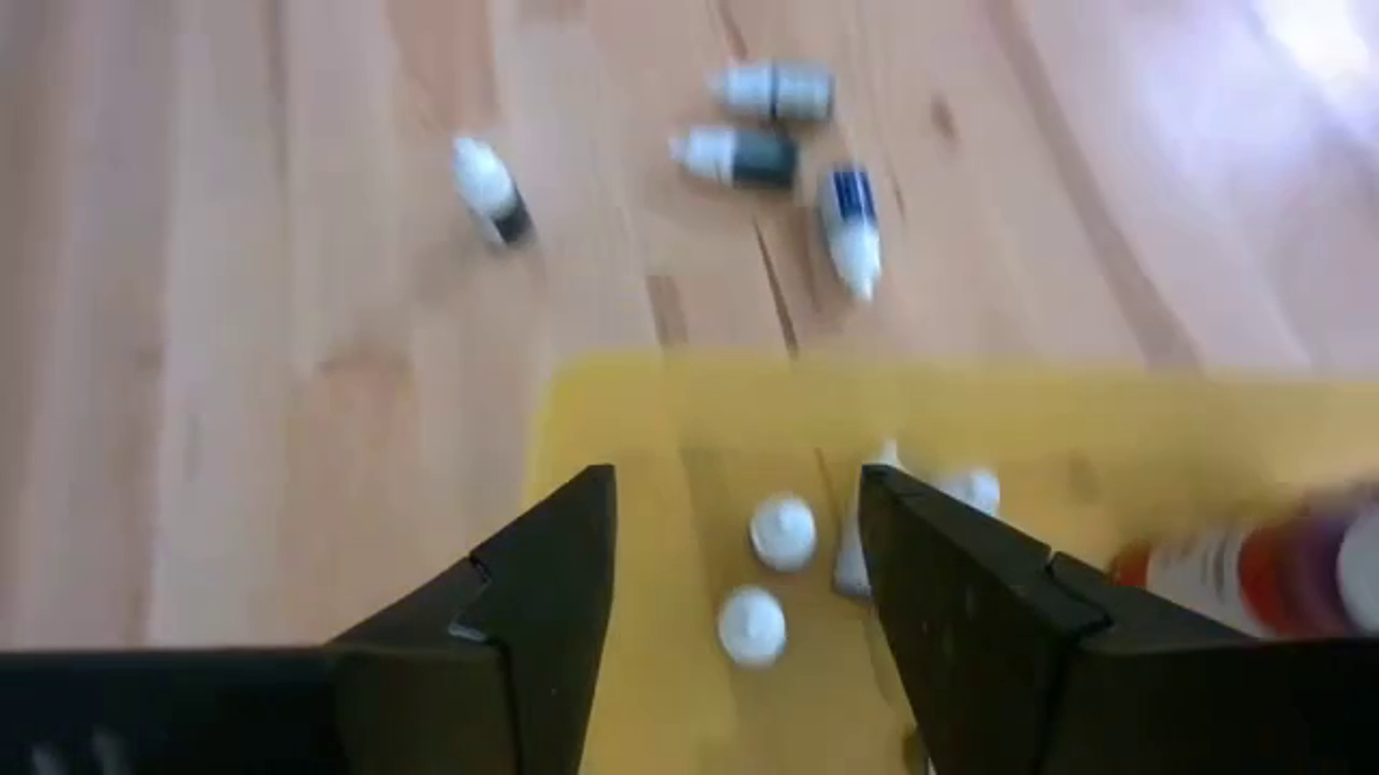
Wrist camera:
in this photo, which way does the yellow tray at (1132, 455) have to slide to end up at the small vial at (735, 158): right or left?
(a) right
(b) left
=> (b) left
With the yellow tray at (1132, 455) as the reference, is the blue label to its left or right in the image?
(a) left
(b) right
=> (a) left
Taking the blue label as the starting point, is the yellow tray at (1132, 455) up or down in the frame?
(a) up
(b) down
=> (b) down
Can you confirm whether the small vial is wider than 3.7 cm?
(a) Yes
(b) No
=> (b) No
